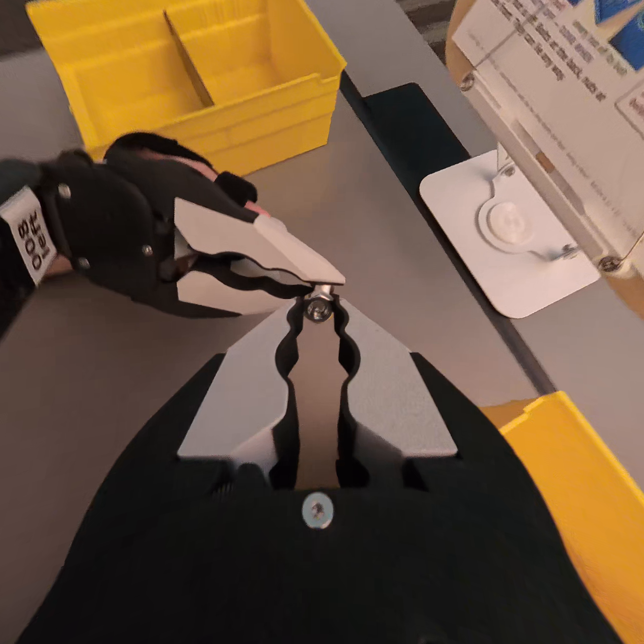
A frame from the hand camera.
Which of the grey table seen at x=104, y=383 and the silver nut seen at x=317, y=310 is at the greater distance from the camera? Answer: grey table
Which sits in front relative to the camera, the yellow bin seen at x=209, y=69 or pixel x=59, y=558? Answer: pixel x=59, y=558
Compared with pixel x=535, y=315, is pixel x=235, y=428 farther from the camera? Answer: No.
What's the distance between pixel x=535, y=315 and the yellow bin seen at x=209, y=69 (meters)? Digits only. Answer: 0.565
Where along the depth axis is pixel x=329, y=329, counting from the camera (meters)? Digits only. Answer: 0.317
